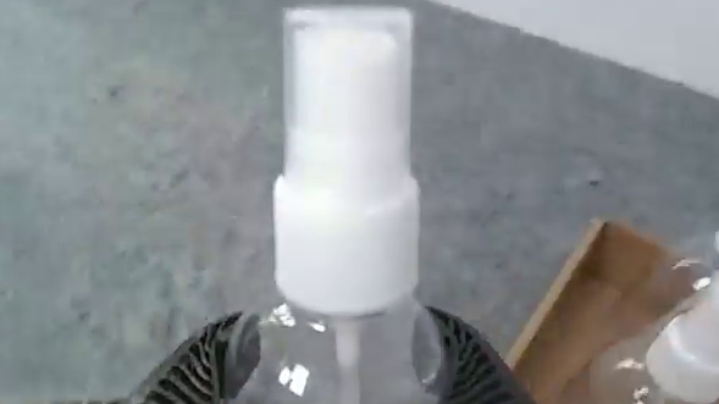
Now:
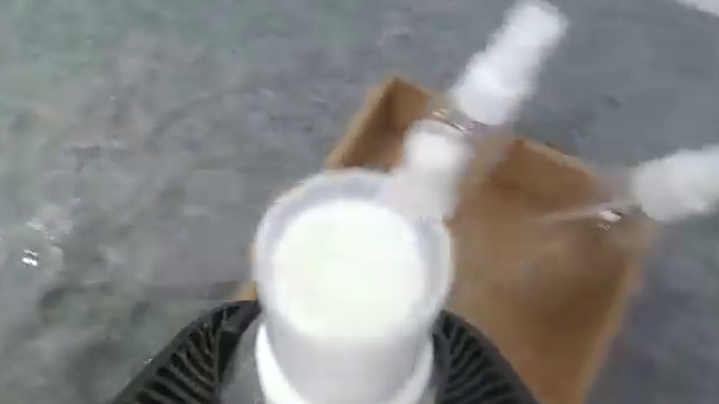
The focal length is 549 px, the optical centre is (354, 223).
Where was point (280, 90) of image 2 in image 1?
[465, 225]
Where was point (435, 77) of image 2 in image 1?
[627, 223]
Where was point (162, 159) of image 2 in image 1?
hidden
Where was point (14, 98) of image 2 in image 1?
[224, 214]
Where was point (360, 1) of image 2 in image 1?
[545, 147]
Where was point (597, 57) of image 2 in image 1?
out of view
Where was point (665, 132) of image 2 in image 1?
out of view
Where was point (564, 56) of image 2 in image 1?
out of view
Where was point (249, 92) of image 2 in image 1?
[435, 224]
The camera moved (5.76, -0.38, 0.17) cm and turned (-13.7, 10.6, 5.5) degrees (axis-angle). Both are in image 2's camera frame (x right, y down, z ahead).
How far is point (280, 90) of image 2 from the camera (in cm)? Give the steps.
Match in image 1: (465, 225)
Lens distortion: small
Without the rotation = (465, 225) rotated by (13.7, -10.6, -5.5) degrees = (357, 86)
Shift in x = 357 - 280 = 77 px
Pixels from centre = 357 - 354 = 3 px
Depth = (focal length * move right - pixels from centre * move ahead) / shift = (549 * 5.76 - 3 * 0.17) / 77 = (3162.24 - 0.51) / 77 = 3161.73 / 77 = 41.1 cm
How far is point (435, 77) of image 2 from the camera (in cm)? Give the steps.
Match in image 1: (627, 223)
Lens distortion: small
Without the rotation = (627, 223) rotated by (13.7, -10.6, -5.5) degrees = (509, 73)
Shift in x = 509 - 435 = 74 px
Pixels from centre = 509 - 354 = 155 px
Depth = (focal length * move right - pixels from centre * move ahead) / shift = (549 * 5.76 - 155 * 0.17) / 74 = (3162.24 - 26.35) / 74 = 3135.89 / 74 = 42.4 cm
